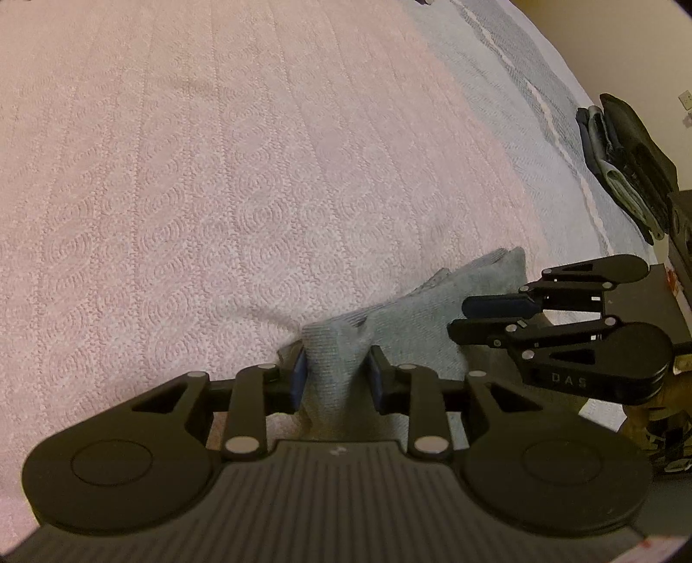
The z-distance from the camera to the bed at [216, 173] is 7 inches.
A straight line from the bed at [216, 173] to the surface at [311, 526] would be 7 inches long.
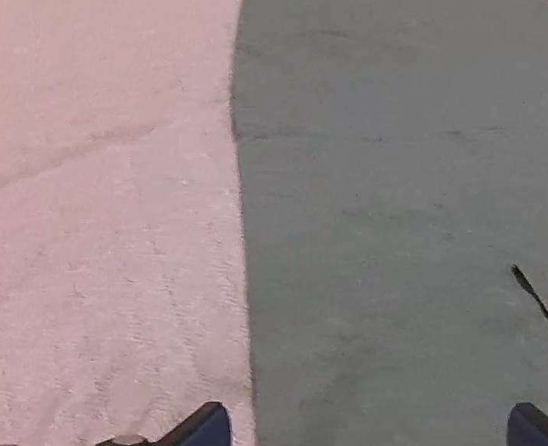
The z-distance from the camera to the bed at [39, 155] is 19 inches.
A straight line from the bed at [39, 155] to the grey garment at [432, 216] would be 13 inches long.
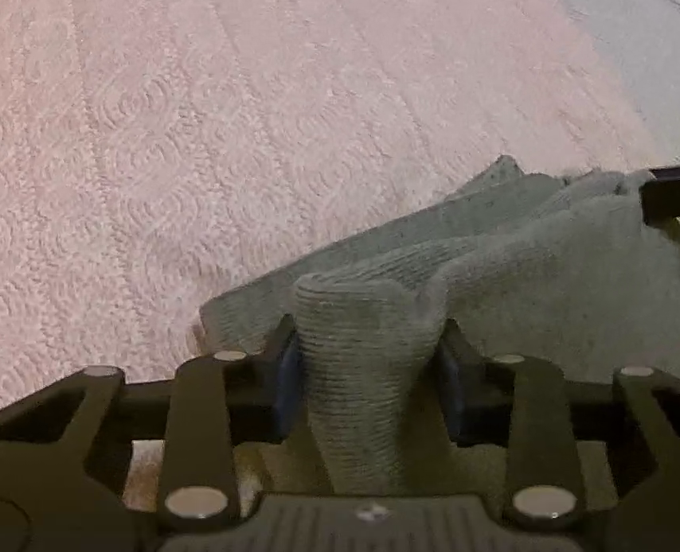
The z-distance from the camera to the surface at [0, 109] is 7 inches.
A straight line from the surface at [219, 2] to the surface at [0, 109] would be 4 inches long.
